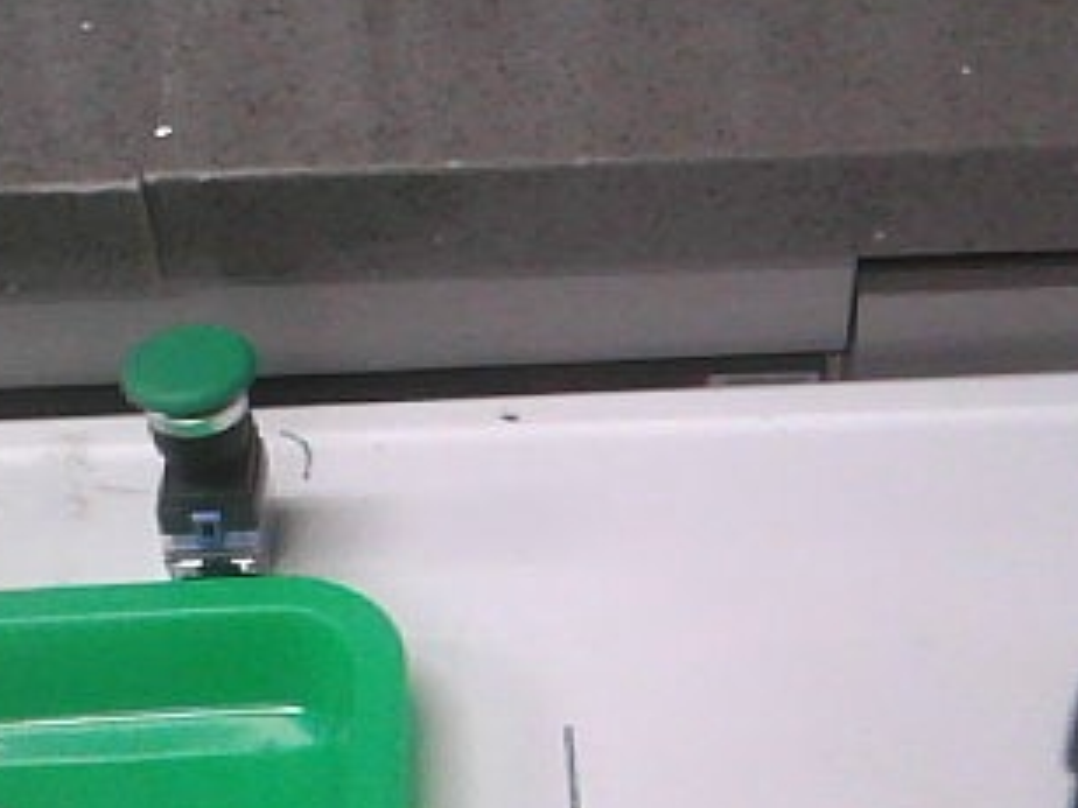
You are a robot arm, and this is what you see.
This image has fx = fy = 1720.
Measured from the camera, the green tray at pixel (x=194, y=743) is 19 in away.
Along the camera's viewing axis, the green button at pixel (x=194, y=369) is 19 in out.
